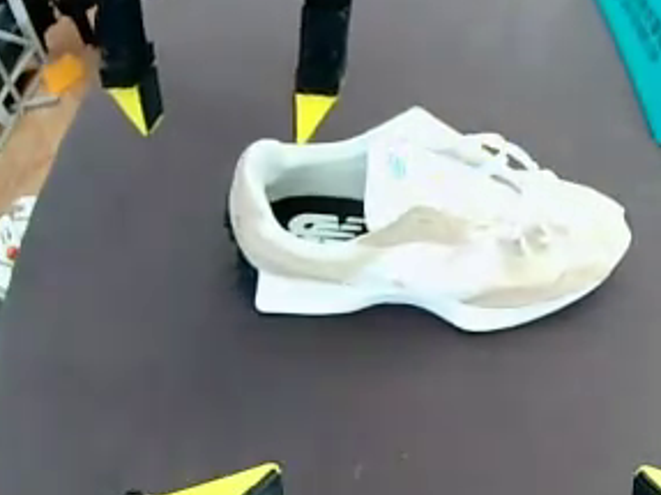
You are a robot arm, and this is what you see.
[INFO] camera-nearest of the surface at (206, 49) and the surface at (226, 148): the surface at (226, 148)
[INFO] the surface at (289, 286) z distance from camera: 33.4 cm
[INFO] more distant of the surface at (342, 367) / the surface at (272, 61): the surface at (272, 61)
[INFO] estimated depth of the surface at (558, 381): 31.1 cm
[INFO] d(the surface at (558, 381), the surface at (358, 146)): 21.8 cm
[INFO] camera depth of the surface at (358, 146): 31.7 cm
